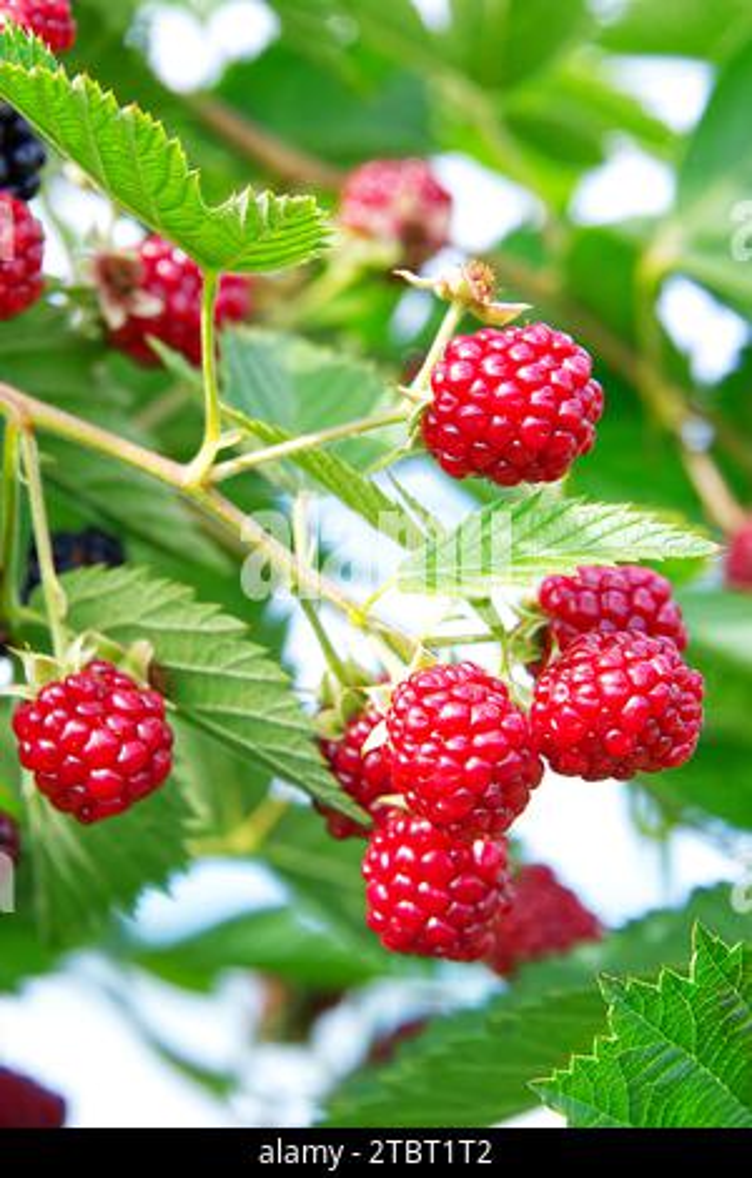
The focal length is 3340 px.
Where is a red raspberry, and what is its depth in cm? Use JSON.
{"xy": [512, 404], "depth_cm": 40.0}
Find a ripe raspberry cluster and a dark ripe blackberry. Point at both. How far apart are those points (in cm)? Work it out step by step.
Ripe raspberry cluster: at (492, 785), depth ≈ 39.2 cm
Dark ripe blackberry: at (76, 555), depth ≈ 47.6 cm
Gap in the image plane ≈ 6.3 cm
Depth gap = 47.6 - 39.2 = 8.4 cm
Straight-line distance = √(gap in the image plane² + depth gap²) = √(6.3² + 8.4²) = 10.5 cm
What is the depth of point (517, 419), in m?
0.402
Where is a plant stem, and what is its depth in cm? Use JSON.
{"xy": [43, 545], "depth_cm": 41.8}
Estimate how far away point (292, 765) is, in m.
0.427
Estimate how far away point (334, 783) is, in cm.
42.4
